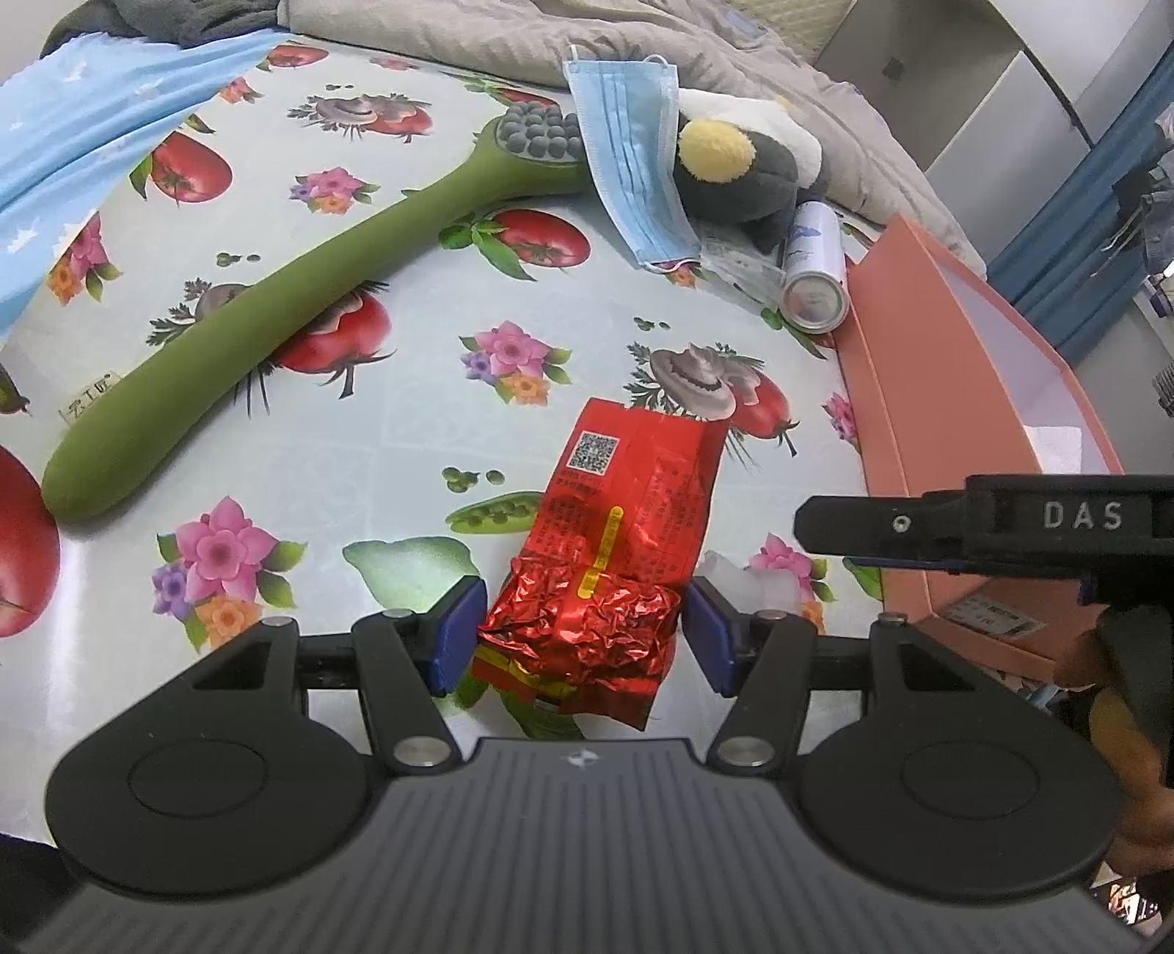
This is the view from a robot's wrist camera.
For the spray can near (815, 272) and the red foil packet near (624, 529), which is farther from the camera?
the spray can

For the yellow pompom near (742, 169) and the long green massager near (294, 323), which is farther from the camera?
the yellow pompom

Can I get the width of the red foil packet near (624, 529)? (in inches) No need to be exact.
2 in

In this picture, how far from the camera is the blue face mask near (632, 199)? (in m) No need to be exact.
0.39 m

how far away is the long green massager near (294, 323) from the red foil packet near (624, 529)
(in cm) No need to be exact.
18 cm

